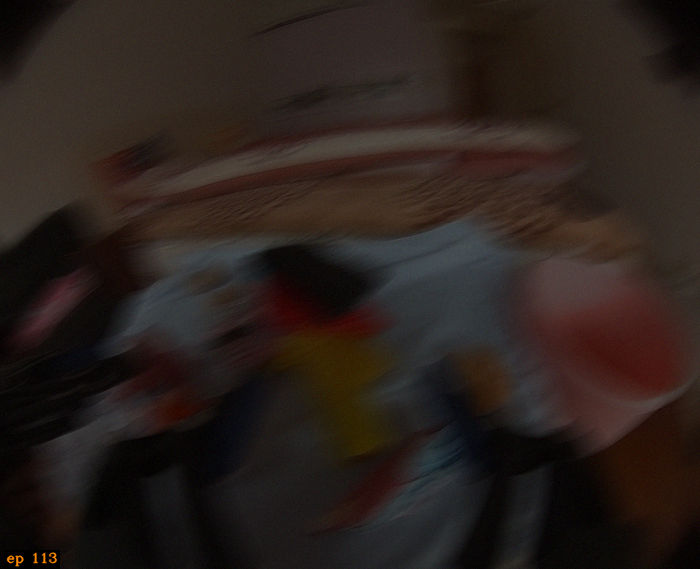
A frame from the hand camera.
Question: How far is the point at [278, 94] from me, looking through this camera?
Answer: ~90.3 in

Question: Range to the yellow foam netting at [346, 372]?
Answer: ~6.8 in

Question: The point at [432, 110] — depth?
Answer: ~79.1 in

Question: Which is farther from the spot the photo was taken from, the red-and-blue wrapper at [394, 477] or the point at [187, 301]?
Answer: the point at [187, 301]

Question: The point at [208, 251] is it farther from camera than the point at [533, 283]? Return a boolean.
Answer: true

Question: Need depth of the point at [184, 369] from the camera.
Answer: ~7.4 in

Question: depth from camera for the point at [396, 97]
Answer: ~79.9 in

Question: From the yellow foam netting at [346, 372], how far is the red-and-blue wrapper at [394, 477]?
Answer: ~3.0 in

